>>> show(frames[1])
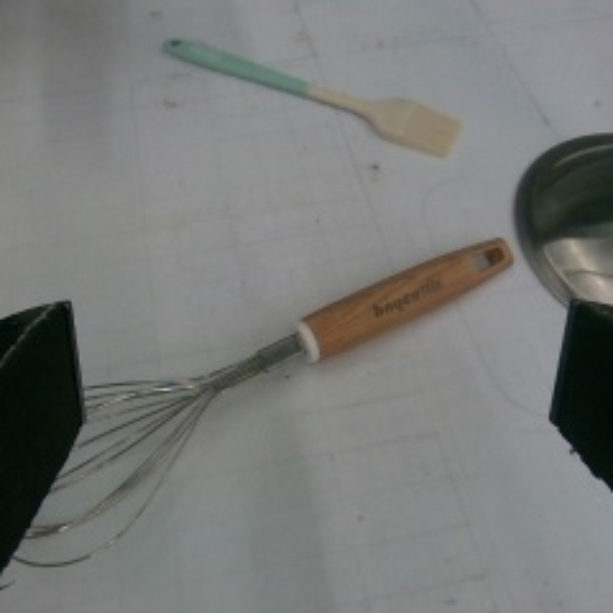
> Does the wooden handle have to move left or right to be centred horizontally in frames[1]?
left
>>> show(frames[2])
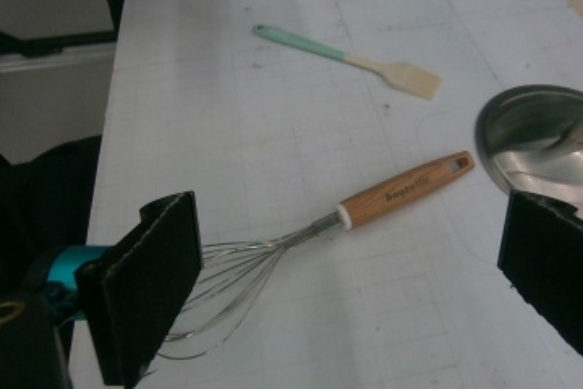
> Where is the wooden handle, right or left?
right
